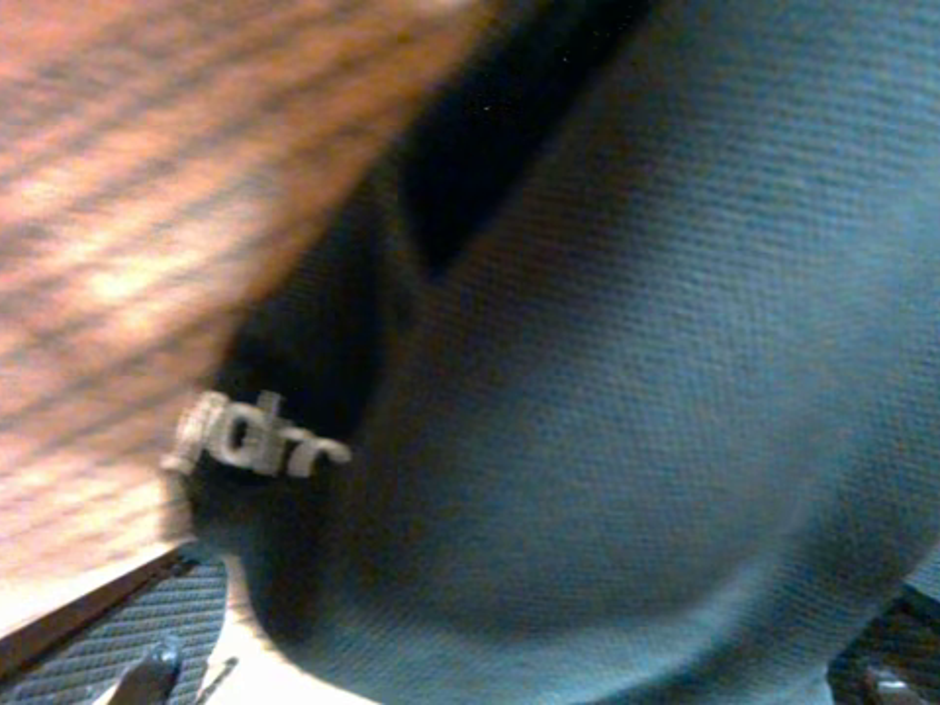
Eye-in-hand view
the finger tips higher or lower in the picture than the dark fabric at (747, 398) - lower
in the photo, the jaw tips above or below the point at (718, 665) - above
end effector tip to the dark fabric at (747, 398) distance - 2in
